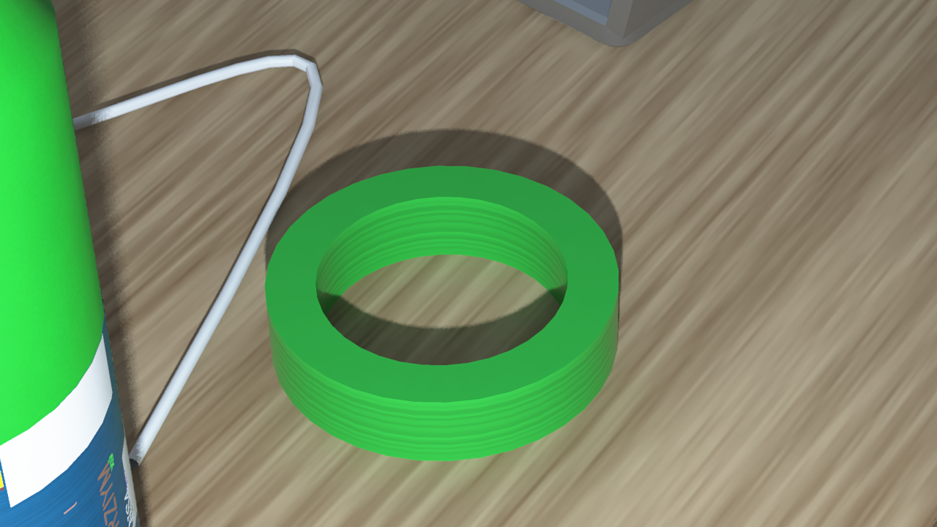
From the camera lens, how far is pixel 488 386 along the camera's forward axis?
72.3 centimetres

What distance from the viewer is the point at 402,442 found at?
2.399 feet

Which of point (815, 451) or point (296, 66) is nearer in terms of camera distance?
point (815, 451)

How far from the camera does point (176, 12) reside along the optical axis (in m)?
0.905

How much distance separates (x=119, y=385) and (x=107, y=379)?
207mm

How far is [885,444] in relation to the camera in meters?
0.735

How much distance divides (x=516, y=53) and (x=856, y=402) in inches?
7.94

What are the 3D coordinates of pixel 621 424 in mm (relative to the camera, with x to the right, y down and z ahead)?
(45, 47, 744)

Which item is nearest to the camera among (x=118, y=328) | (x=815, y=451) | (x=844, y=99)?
(x=815, y=451)

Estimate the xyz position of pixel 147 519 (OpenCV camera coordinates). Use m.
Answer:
(-0.092, 0.073, 0.720)

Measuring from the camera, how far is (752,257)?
2.619 feet

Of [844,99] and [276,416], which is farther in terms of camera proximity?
[844,99]

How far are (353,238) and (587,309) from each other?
8.2cm

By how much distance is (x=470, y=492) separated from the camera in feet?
2.379

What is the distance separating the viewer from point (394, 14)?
0.901 m

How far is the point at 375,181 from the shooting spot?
0.794 meters

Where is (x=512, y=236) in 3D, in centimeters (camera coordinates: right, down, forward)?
(1.4, -0.9, 78.9)

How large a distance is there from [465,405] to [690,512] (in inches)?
2.80

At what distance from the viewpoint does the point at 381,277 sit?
2.610ft

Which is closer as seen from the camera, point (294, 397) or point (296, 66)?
point (294, 397)

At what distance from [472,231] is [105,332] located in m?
0.253

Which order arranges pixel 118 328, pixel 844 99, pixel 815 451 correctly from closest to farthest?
pixel 815 451 → pixel 118 328 → pixel 844 99

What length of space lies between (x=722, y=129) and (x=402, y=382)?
0.586 feet
